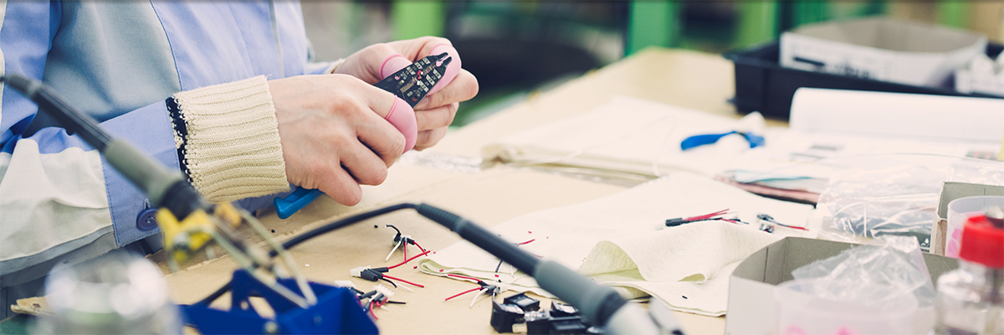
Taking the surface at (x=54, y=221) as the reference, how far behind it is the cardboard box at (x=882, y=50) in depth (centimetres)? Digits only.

60.1

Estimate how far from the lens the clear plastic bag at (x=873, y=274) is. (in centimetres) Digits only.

51.8

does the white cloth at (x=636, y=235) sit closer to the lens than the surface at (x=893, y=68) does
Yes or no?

Yes.

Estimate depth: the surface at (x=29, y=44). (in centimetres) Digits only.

66.9

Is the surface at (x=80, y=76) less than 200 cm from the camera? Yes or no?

Yes.

